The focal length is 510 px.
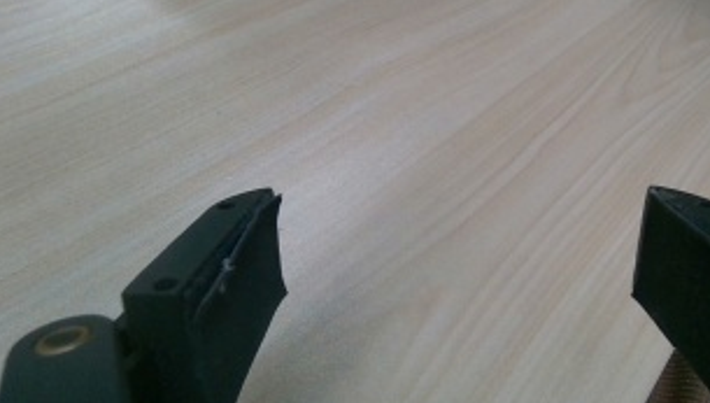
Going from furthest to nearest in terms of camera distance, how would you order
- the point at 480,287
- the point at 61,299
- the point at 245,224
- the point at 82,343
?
the point at 480,287
the point at 61,299
the point at 245,224
the point at 82,343

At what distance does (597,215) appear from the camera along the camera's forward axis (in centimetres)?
18.5

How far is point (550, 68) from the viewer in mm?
219

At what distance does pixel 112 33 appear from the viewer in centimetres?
17.9

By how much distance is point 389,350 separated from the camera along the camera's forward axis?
147mm

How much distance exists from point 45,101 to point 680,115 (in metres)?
0.256

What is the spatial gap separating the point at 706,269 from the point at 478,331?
0.089 meters

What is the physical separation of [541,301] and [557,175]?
0.054 m

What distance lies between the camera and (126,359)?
0.067 m

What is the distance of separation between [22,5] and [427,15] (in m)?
0.148

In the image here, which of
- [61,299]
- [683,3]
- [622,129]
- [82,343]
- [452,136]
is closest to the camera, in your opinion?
[82,343]

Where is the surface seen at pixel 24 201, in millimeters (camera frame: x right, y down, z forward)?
(-89, 0, 147)

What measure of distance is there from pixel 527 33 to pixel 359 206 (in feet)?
0.420

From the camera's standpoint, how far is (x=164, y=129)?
0.166 metres

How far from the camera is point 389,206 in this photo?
6.66 inches

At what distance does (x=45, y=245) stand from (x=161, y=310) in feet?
0.308

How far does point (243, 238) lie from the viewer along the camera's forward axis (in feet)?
0.274

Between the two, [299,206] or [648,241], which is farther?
[299,206]

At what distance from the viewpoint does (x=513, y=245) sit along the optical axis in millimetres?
171

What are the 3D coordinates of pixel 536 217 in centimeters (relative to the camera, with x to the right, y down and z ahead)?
(6.6, 0.6, 17.9)

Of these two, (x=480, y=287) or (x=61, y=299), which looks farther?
(x=480, y=287)

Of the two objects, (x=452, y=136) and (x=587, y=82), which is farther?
(x=587, y=82)

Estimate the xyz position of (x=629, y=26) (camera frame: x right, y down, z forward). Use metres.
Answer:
(0.145, -0.092, 0.249)
